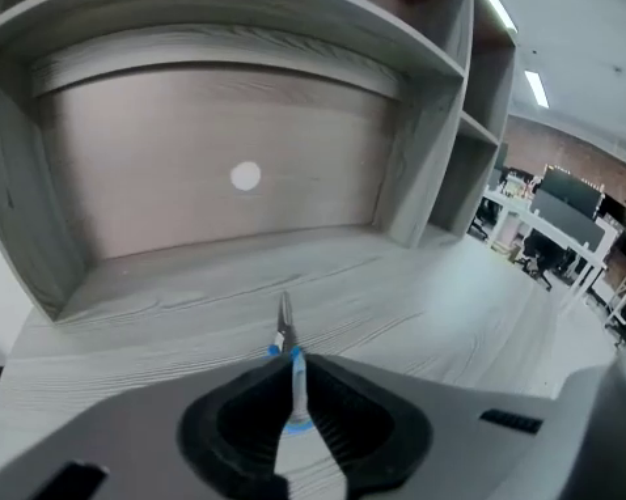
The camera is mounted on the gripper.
- Would you say the spot at pixel (390, 111) or the blue-handled scissors near (283, 318) is farther from the camera?
= spot at pixel (390, 111)
- How far does the camera sit from the spot at pixel (335, 377), in cm? No need to be exact. Just the number.
= 8
- How far away from the viewer does the spot at pixel (335, 429) sit, in cm? No need to be exact. Just the number.
= 7
- Work out whether the spot at pixel (236, 253) or the spot at pixel (220, 106) is the more distant one.
= spot at pixel (236, 253)
